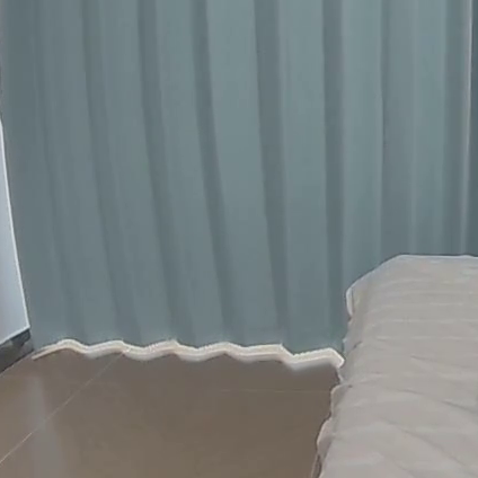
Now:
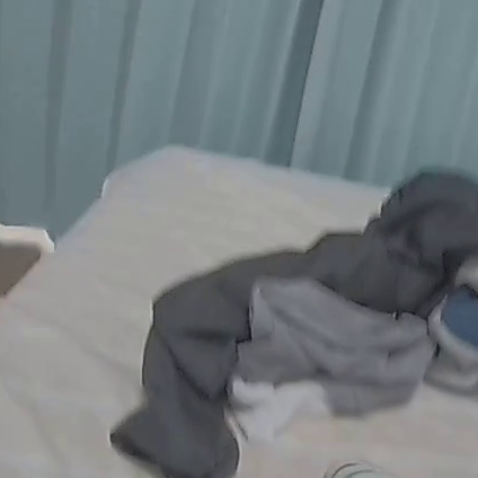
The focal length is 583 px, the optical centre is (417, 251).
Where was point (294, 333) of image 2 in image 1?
out of view
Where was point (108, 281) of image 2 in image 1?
[421, 358]
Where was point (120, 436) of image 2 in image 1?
out of view
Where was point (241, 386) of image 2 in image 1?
out of view
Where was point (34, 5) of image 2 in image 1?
[248, 160]
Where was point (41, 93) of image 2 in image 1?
[266, 230]
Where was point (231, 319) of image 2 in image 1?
out of view
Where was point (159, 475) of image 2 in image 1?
out of view
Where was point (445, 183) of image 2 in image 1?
out of view
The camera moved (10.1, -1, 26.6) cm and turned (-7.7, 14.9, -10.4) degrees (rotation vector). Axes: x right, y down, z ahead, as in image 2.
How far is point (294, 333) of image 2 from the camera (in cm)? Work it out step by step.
Same point in image 1: out of view, so can't triangulate
Depth ≈ 45.1 cm
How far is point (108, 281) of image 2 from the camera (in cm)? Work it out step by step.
Same point in image 1: (421, 358)
Lens distortion: too large to triangulate
Depth ≈ 60.3 cm
